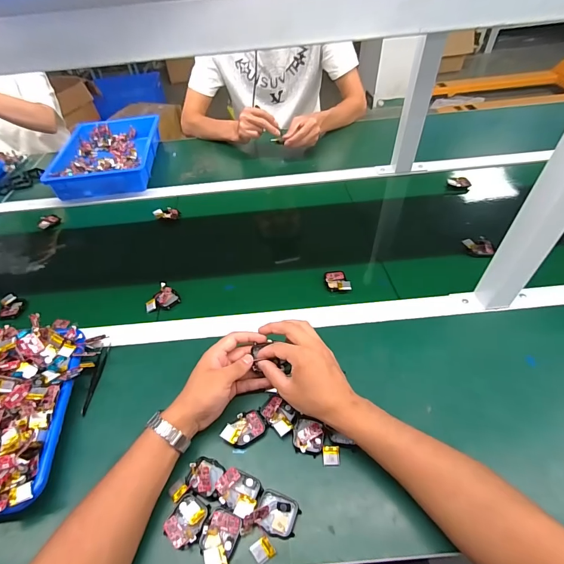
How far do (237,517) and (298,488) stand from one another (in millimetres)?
75

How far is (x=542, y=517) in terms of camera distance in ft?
0.997

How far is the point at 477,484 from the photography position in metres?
0.321

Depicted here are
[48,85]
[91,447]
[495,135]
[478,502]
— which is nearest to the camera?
[478,502]

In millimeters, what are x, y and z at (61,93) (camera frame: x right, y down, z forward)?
(-1367, -1159, 2107)

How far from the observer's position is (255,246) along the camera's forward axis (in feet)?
4.206

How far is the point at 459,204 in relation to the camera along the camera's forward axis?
0.794 m

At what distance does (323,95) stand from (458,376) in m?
1.044

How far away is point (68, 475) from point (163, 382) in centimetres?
17.6

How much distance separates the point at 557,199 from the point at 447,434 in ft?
1.001

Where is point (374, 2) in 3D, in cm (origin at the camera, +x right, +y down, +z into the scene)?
(7.5, -22.9, 30.0)

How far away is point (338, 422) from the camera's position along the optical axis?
37.8 cm

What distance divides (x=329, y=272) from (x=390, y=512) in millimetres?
367

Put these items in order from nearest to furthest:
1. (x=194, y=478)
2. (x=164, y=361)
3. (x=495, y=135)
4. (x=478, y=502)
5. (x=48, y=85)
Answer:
(x=478, y=502), (x=194, y=478), (x=164, y=361), (x=48, y=85), (x=495, y=135)

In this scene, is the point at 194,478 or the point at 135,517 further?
the point at 194,478

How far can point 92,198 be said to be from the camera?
0.815 m

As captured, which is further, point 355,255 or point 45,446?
point 355,255

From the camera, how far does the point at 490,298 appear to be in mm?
541

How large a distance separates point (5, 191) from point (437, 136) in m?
2.324

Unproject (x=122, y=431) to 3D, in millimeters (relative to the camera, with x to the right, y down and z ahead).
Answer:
(-234, 220, 476)

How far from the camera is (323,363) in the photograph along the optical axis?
396 mm

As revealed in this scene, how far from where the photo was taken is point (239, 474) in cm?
38.4

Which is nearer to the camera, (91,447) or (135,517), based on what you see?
(135,517)
